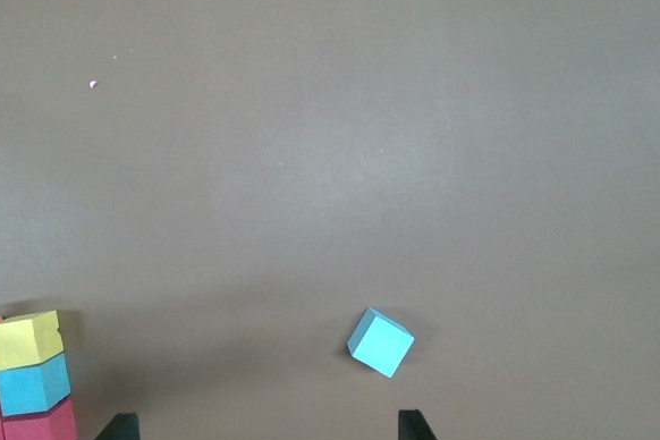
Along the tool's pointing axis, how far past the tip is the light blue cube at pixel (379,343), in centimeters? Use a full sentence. Moving straight along its axis, the tool tip reaches the level of the light blue cube at pixel (379,343) after 38 cm.
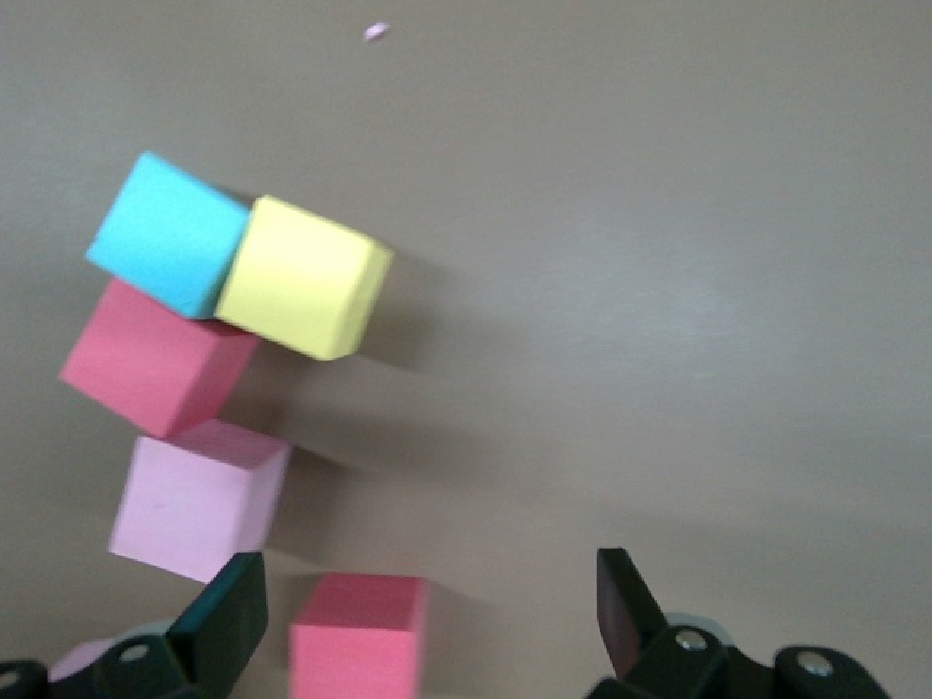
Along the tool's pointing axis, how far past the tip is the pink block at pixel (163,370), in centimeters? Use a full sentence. Moving straight along its axis, the tool tip reaches the level of the pink block at pixel (163,370) after 11 cm.
